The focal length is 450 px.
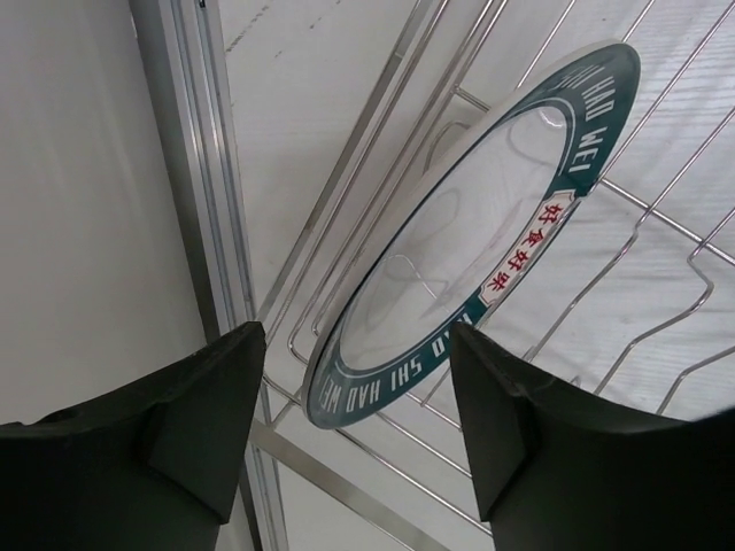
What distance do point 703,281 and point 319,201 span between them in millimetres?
230

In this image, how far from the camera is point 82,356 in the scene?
11.42 inches

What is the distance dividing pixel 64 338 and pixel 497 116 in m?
0.286

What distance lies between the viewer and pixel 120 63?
324 mm

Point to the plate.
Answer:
(471, 230)

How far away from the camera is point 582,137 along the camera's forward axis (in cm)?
19.0

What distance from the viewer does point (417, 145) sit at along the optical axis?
0.268 metres

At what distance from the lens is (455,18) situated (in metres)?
0.243

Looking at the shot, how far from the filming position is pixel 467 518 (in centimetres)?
31.9

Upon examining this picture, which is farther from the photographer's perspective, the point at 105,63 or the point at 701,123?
the point at 105,63

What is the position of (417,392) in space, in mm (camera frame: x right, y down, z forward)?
(32, 76, 309)

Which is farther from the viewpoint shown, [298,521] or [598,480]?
[298,521]

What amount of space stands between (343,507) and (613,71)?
1.171 feet

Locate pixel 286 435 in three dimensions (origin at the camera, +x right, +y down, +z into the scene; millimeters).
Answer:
(-68, 125, 363)

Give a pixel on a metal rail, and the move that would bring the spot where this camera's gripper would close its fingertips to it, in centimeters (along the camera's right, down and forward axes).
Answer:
[213, 172], offset (-11.3, -9.8, 18.8)

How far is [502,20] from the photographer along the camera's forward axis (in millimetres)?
236

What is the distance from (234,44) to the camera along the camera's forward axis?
0.280 m

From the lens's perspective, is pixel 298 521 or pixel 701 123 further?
pixel 298 521

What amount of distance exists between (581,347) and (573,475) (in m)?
0.240
